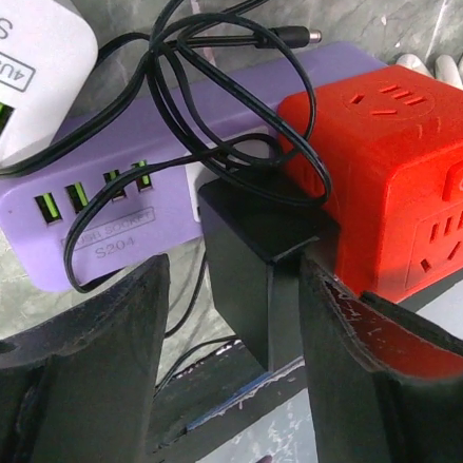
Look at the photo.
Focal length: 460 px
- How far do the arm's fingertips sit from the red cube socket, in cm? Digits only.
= 6.8
